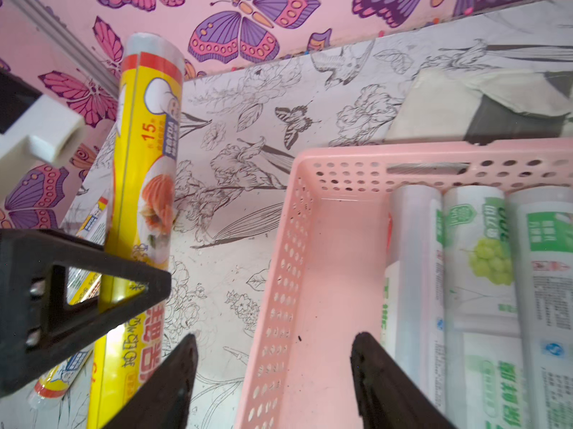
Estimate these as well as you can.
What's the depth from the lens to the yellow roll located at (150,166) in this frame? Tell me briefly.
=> Looks like 14.7 centimeters.
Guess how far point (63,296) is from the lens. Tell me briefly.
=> 12.3 centimeters or so.
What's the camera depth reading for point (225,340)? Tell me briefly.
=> Roughly 30.0 centimeters from the viewpoint.
